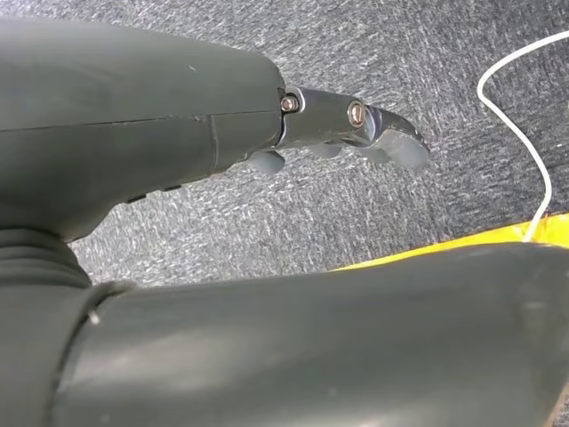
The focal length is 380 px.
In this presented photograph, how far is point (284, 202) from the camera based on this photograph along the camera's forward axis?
0.726m

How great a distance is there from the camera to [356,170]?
2.129 ft

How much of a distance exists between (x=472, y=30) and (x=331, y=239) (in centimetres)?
39.6

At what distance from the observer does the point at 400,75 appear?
0.592 m

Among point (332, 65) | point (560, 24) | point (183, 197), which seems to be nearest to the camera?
point (560, 24)

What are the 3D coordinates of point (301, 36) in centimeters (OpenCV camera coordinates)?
(3.1, -30.7, 66.4)

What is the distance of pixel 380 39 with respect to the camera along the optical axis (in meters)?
0.601

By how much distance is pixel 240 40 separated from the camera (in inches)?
28.53

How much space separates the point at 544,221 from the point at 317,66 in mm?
433

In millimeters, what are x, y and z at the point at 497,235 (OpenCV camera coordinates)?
(318, 32, 547)

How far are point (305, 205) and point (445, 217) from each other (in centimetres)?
24.7

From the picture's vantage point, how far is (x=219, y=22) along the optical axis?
0.741 meters

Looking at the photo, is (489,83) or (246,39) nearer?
(489,83)

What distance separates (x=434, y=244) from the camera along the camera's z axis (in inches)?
23.58

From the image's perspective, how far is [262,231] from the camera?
758mm

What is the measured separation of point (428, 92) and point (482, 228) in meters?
0.224

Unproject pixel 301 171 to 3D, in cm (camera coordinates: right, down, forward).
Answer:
(3.3, -7.7, 70.0)

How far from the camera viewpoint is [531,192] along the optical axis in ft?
1.720

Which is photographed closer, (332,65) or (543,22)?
(543,22)

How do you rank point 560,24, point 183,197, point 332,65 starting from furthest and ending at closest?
point 183,197 → point 332,65 → point 560,24

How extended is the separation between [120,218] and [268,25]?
0.566 metres

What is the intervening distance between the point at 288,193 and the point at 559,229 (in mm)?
438
